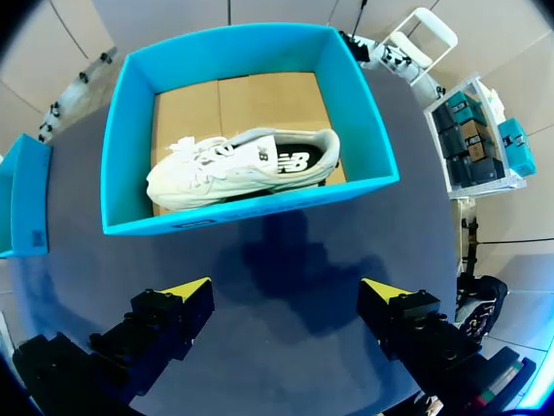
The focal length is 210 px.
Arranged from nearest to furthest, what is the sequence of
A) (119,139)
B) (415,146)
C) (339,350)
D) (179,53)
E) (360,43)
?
(119,139)
(179,53)
(339,350)
(415,146)
(360,43)

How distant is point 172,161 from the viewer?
26.3 cm

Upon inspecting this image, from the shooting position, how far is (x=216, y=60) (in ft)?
0.980

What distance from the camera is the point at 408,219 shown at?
14.69 inches

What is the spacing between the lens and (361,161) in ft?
0.988

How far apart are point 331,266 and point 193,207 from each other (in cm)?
24.9

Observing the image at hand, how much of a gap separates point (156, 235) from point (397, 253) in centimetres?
46.2

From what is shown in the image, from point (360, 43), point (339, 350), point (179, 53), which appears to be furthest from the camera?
point (360, 43)

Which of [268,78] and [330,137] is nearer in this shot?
[330,137]

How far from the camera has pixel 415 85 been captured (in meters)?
1.472

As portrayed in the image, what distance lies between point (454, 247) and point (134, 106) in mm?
780

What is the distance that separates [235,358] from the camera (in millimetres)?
304

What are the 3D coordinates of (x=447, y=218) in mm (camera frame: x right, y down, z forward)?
(435, 27, 390)

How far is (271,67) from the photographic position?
351 mm

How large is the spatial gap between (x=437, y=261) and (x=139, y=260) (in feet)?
2.125

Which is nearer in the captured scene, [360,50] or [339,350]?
[339,350]

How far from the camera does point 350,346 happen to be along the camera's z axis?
1.077 ft

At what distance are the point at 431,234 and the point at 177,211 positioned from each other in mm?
521

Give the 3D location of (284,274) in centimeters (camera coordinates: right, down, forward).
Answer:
(1.2, 11.2, 33.4)

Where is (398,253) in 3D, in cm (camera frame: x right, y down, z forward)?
(24.8, 9.4, 36.1)

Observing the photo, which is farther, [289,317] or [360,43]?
[360,43]

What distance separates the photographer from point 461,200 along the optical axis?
4.342 ft

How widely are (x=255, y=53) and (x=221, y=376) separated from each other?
2.060 ft
